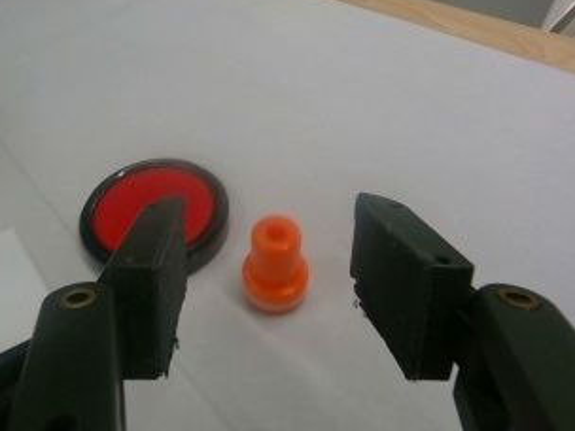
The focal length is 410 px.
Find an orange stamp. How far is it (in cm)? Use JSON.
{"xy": [275, 265], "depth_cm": 14.7}
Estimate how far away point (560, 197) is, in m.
0.193
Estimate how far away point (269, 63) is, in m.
0.297
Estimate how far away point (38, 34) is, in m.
0.354
